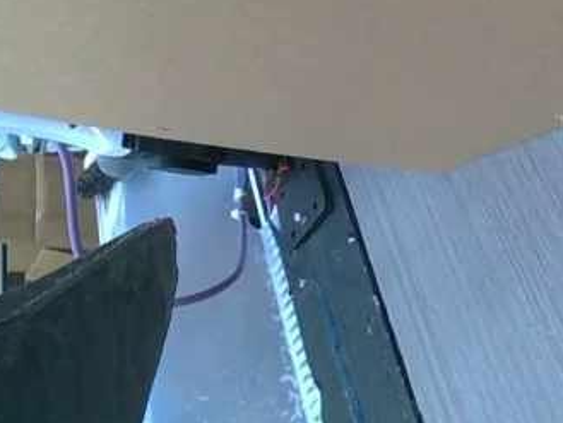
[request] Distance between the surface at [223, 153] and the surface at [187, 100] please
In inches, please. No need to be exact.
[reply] Straight line: 11 in.
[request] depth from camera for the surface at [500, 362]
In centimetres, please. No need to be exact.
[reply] The surface at [500, 362] sits about 42 cm away.
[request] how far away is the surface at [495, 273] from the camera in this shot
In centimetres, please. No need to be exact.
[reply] That's 42 cm.
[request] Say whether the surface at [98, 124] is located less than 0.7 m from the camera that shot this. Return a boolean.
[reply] true
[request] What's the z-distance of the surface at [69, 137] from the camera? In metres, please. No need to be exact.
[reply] Depth: 0.54 m.
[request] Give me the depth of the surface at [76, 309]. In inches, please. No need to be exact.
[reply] It's roughly 4 in from the lens.
